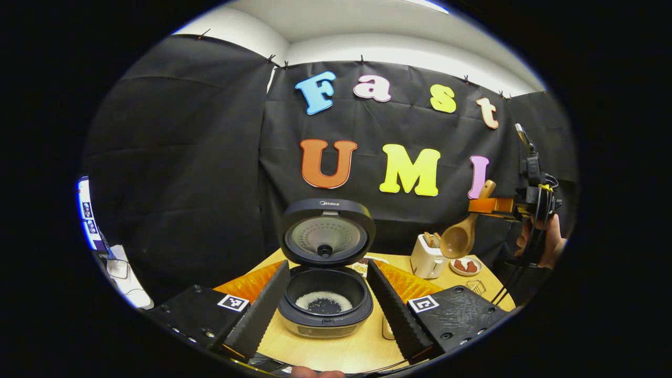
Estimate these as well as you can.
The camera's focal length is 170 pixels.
What depth would a depth sensor at the camera report for the point at [354, 190]?
90.4 cm
dist the point at [379, 168] to the point at [421, 97]?
58.8 cm
Give the 3D distance separating the point at [423, 261] and the point at [246, 123].
114.5 cm
What's the depth of the point at [246, 123] in this frame?
77.8 cm
Distance of the point at [423, 261] from the lens?
52.4 cm
Guess how far the point at [441, 121] is from the lens.
76.2 cm
